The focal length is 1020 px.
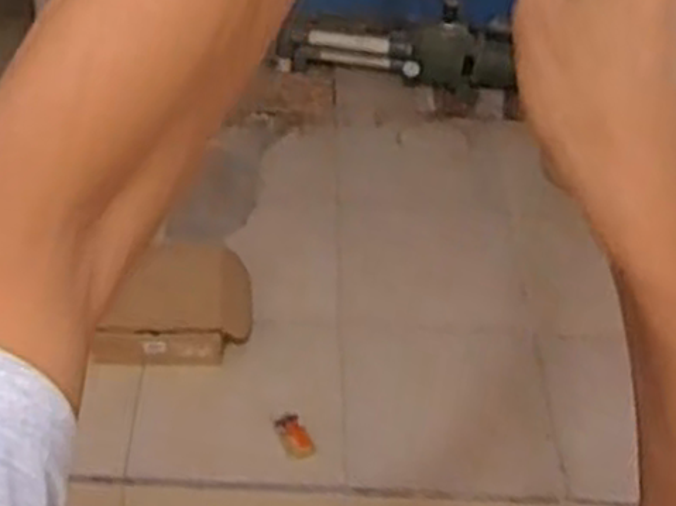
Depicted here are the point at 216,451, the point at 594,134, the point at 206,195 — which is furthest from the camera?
the point at 206,195

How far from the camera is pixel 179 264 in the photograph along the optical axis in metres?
2.01

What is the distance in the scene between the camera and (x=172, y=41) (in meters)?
0.29

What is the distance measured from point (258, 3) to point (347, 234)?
2081 mm

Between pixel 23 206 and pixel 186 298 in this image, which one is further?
pixel 186 298

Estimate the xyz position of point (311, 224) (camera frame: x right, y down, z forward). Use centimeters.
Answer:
(-6.4, -6.8, 242.9)

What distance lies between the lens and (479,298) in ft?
7.28

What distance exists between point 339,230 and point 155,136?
2110 millimetres

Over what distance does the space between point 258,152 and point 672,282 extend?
2.37m

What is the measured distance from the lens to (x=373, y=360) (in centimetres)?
211.8

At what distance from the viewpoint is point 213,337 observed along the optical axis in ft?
6.73

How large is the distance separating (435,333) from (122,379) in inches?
26.08

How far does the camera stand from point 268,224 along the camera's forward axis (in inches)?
96.28

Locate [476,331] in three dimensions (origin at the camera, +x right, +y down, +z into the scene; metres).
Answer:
(0.289, 0.165, 2.160)

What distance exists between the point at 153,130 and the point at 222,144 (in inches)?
94.72

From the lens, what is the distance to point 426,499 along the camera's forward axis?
1.86m

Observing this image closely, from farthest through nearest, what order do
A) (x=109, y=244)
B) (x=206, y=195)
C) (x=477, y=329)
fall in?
(x=206, y=195) → (x=477, y=329) → (x=109, y=244)

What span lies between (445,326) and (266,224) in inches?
20.73

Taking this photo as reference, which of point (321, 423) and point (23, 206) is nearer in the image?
point (23, 206)

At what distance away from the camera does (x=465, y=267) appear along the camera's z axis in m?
2.30

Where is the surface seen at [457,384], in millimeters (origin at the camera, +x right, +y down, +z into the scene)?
(237, 260, 2043)

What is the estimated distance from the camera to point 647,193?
0.33 meters
